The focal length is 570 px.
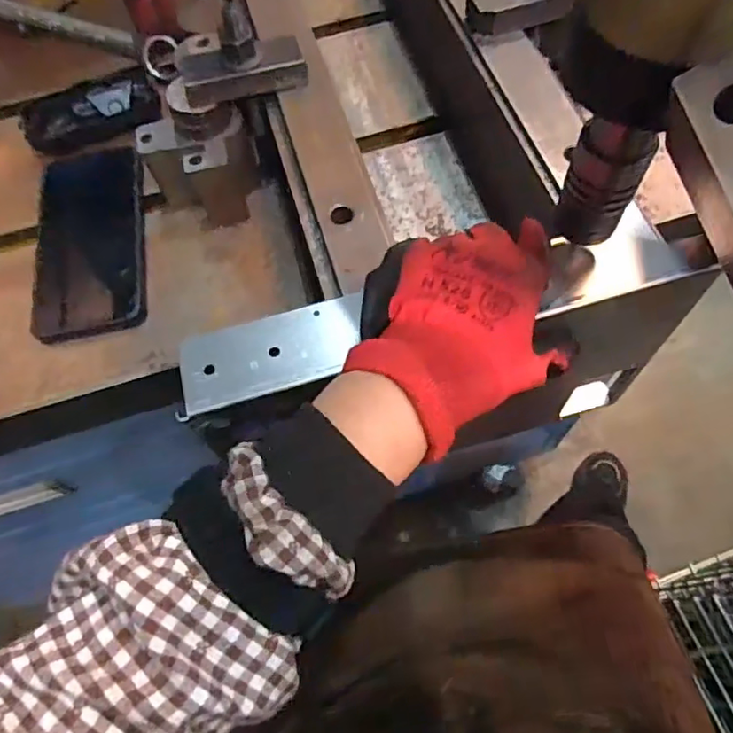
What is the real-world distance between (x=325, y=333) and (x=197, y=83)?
0.659 feet

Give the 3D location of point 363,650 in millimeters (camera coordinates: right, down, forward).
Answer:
(-2, 248, 502)

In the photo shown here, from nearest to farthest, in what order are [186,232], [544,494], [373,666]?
[186,232]
[373,666]
[544,494]

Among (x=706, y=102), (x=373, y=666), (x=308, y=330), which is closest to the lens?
(x=706, y=102)

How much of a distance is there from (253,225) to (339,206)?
123 millimetres

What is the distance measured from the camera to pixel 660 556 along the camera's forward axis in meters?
1.10

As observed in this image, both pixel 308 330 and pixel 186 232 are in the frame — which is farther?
pixel 186 232

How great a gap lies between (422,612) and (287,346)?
0.35 meters

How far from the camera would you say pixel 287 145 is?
37.4cm

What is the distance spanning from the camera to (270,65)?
377mm

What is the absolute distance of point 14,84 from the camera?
0.59m

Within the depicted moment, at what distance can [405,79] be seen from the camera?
498 millimetres

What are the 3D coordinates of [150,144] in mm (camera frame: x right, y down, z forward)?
(-154, -158, 407)

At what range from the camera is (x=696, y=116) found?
0.16m

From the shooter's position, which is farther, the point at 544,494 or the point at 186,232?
the point at 544,494

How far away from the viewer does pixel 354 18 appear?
0.55 meters

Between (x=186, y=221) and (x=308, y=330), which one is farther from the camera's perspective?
(x=186, y=221)

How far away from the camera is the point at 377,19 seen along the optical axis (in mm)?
548

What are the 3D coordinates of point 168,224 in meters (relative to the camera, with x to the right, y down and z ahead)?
(-0.157, -0.113, 0.456)

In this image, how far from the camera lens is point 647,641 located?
0.49m

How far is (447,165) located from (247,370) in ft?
0.83

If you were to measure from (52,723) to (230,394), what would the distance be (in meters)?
0.15

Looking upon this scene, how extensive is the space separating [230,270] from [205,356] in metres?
0.15
